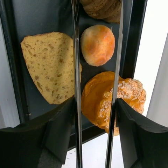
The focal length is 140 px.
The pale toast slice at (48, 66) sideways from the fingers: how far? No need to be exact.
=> left: 68 millimetres
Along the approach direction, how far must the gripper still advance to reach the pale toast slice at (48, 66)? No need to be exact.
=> 60 millimetres
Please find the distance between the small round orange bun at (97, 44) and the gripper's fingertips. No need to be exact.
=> 102 millimetres
